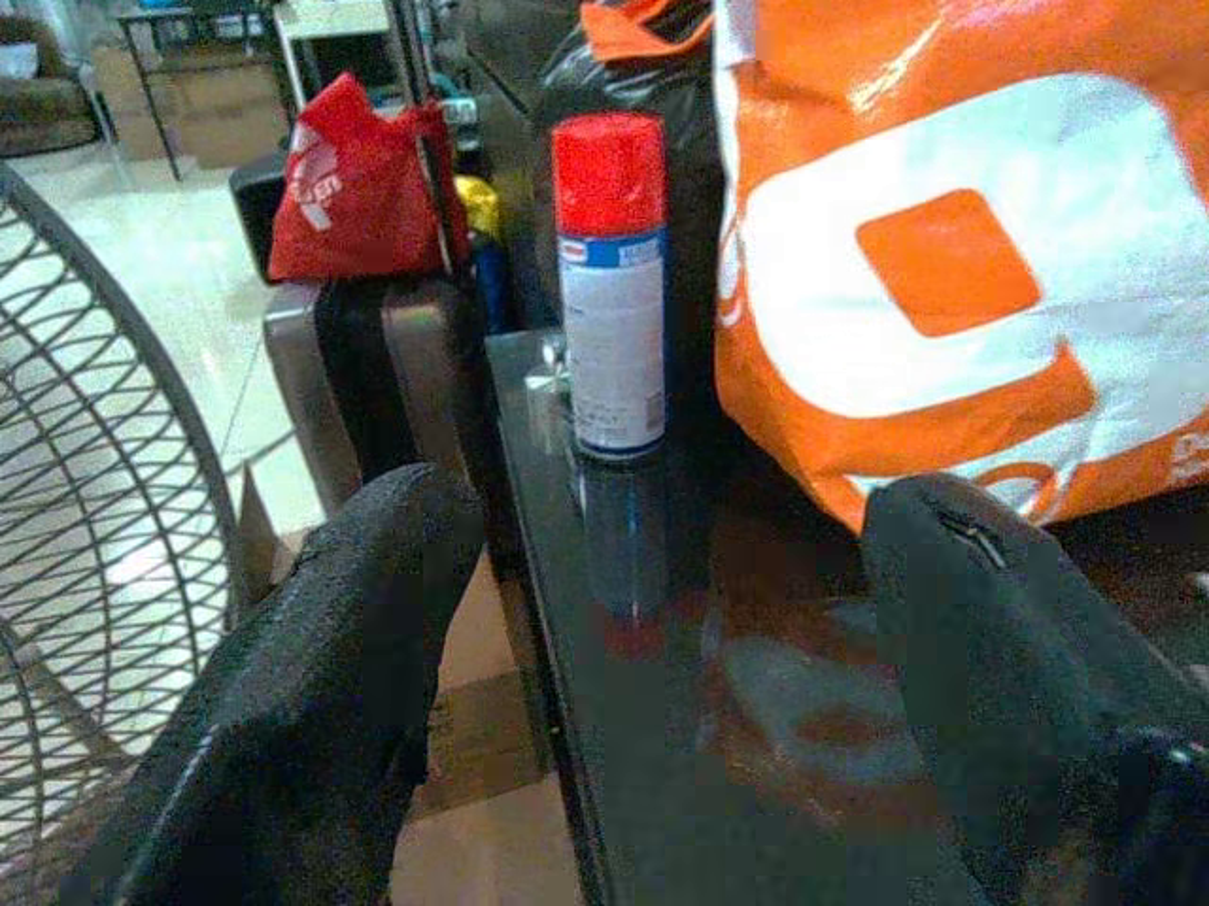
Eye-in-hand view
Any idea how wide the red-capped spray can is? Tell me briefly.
Just about 5.4 cm.
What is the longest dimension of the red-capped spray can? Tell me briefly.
I'd guess 18.6 cm.
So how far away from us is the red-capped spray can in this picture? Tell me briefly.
36.2 cm from the camera.
